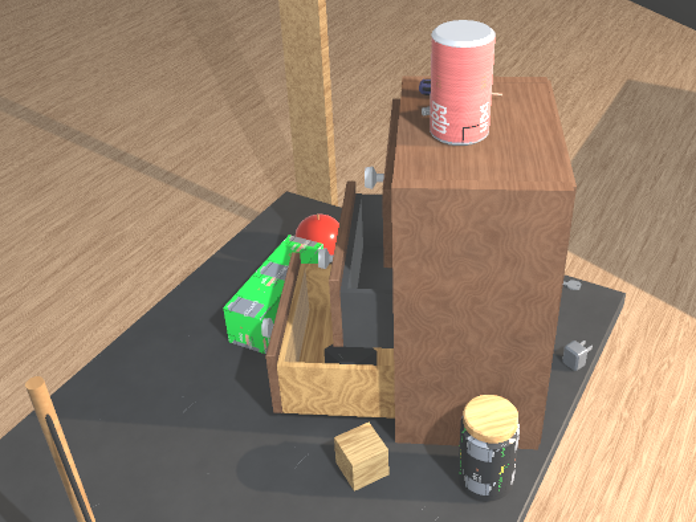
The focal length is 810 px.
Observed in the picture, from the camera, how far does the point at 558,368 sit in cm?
115.3

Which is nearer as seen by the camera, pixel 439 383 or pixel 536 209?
pixel 536 209

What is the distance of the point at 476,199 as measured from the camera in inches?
32.24

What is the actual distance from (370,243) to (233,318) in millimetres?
229

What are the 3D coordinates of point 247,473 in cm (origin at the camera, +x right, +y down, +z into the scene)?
(-12.7, 26.8, 103.6)

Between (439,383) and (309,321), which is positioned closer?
(439,383)

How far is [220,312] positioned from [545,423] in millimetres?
520

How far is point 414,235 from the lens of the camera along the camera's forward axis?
85.4cm

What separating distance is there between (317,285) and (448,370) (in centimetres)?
30.6

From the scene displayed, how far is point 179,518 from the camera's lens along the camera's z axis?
3.244 ft

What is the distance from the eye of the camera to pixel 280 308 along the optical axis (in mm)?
1093

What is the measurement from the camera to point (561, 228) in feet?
2.726

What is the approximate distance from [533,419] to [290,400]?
0.311 metres

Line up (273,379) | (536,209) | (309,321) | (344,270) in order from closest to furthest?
(536,209)
(344,270)
(273,379)
(309,321)

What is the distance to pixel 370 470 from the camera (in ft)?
3.284

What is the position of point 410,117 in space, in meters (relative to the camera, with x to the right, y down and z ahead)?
(0.073, -0.168, 0.939)

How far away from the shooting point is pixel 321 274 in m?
1.199

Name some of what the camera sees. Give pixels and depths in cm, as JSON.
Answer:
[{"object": "jar", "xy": [488, 447], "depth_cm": 92.4}, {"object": "block", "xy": [361, 456], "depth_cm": 98.8}, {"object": "charger", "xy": [576, 355], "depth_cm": 112.8}, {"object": "can", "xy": [462, 81], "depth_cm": 82.9}]
